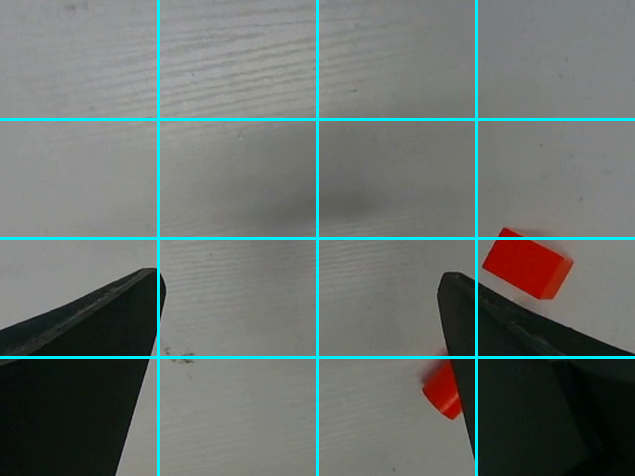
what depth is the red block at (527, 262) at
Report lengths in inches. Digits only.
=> 9.9
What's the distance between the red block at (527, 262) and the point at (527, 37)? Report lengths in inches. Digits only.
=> 4.5
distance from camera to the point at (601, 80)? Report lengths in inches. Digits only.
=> 9.5
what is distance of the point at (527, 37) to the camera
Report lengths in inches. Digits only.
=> 9.2
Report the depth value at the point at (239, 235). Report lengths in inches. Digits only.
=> 9.9
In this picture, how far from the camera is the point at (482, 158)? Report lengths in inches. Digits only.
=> 9.8
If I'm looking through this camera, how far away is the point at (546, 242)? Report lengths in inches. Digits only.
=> 10.3
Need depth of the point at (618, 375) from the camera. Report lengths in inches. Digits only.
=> 2.7
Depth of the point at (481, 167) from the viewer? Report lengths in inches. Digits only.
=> 9.8
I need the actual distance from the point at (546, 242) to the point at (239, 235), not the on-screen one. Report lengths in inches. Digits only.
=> 6.6
